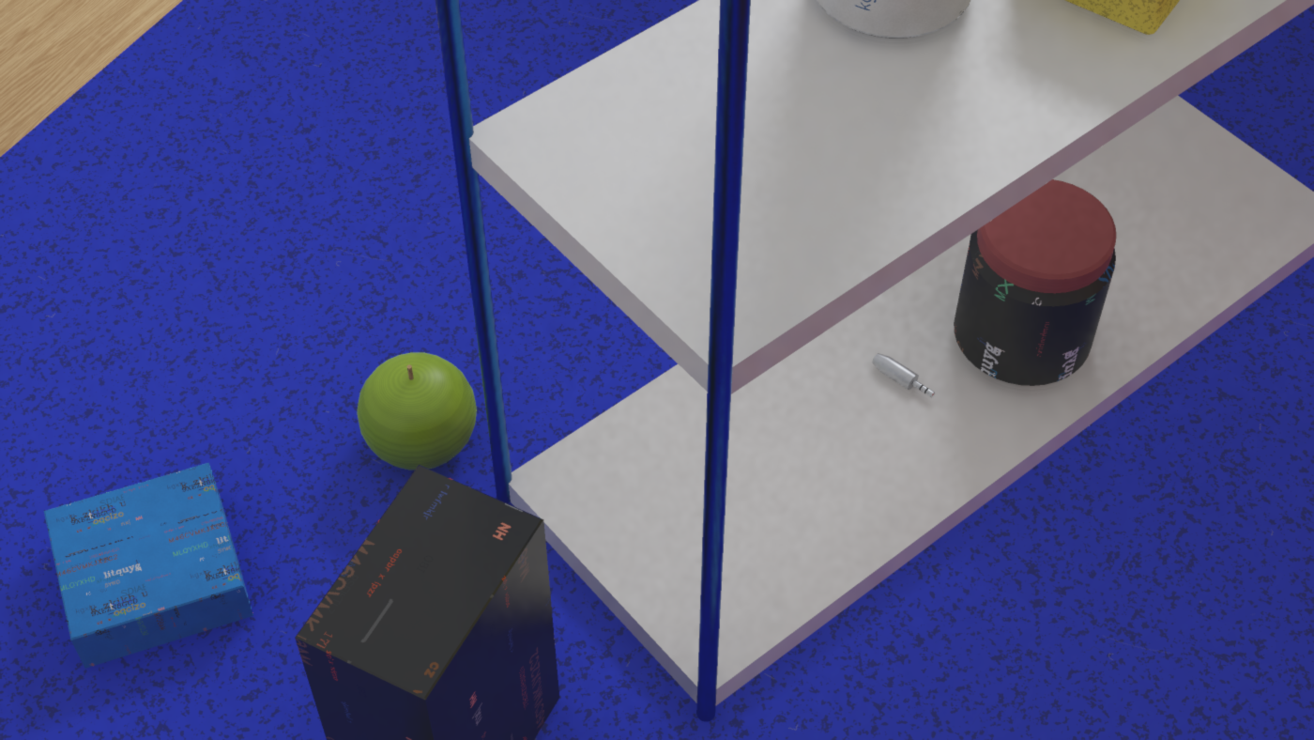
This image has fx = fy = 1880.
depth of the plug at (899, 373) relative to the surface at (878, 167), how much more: about 9.9 in
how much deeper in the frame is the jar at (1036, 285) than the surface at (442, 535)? about 6.6 in
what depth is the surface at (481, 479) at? about 40.5 in
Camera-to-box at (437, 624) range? about 30.9 in
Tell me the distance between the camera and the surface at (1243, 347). about 42.7 in
